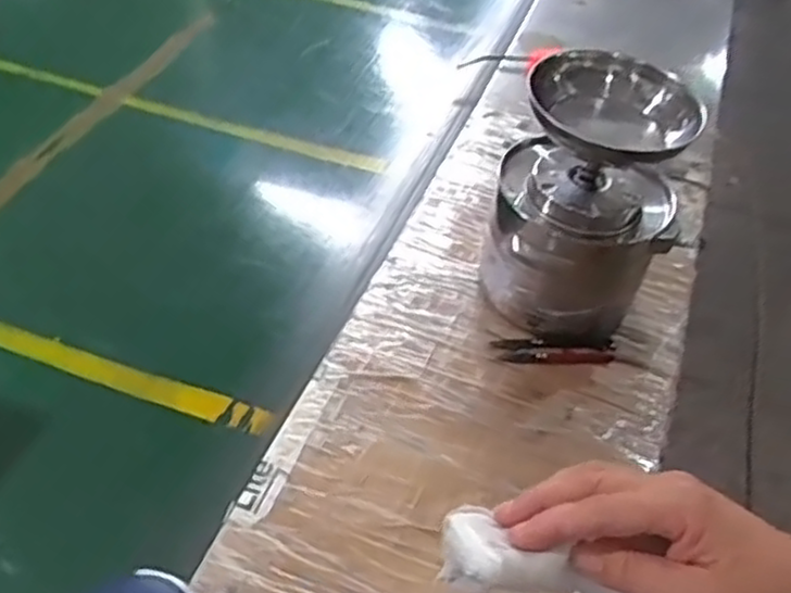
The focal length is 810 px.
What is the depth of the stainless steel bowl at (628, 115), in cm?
59.1
